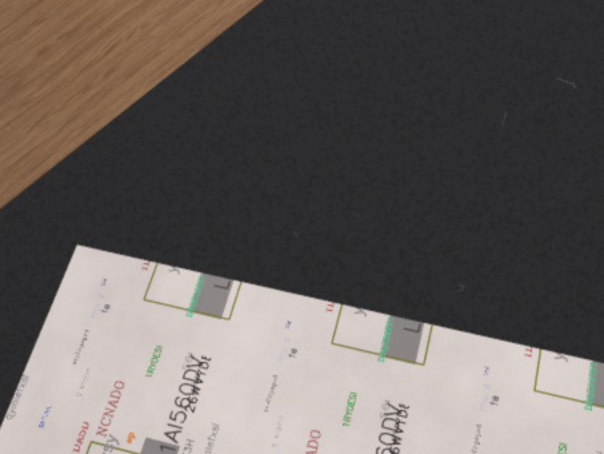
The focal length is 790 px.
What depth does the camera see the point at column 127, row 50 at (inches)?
51.6

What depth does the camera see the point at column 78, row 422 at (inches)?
14.9

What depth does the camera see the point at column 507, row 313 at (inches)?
15.4

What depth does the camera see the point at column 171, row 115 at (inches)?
18.0

